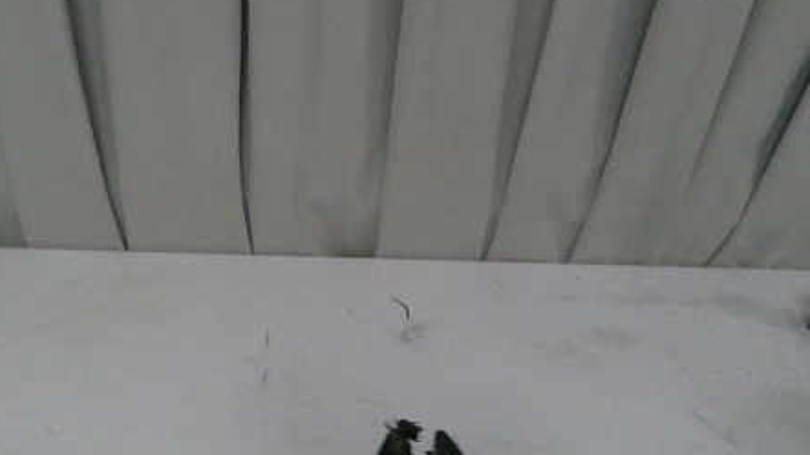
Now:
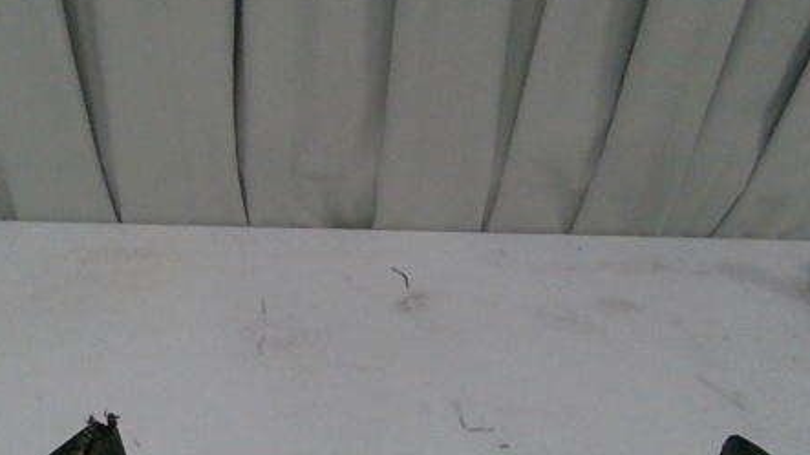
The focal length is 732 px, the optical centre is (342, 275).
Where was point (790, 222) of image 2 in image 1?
[785, 251]
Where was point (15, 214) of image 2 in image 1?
[24, 241]
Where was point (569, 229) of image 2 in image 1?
[567, 258]
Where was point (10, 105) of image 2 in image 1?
[20, 138]
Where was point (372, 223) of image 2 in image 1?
[374, 252]
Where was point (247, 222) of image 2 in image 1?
[252, 250]
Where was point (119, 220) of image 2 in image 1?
[126, 247]
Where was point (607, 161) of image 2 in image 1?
[605, 193]
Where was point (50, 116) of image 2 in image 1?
[60, 148]
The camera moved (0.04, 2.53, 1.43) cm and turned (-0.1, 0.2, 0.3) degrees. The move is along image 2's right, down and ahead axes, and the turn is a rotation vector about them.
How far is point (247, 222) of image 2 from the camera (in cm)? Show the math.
Match in image 1: (252, 250)
Lens distortion: small
Corrected for the turn = (252, 250) rotated by (0.1, -0.2, -0.3) degrees = (249, 249)
Parallax in y = 249 - 222 = 27 px
Pixels from centre = 249 - 275 = -26 px
Depth = (focal length * move down - pixels from centre * move ahead) / parallax = (732 * 2.53 - (-26) * 1.43) / 27 = (1851.96 - (-37.18)) / 27 = 1889.14 / 27 = 70.0 cm
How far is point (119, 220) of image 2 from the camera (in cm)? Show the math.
Match in image 1: (126, 247)
Lens distortion: small
Corrected for the turn = (126, 247) rotated by (0.1, -0.2, -0.3) degrees = (123, 247)
Parallax in y = 247 - 220 = 27 px
Pixels from centre = 247 - 275 = -28 px
Depth = (focal length * move down - pixels from centre * move ahead) / parallax = (732 * 2.53 - (-28) * 1.43) / 27 = (1851.96 - (-40.04)) / 27 = 1892 / 27 = 70.1 cm
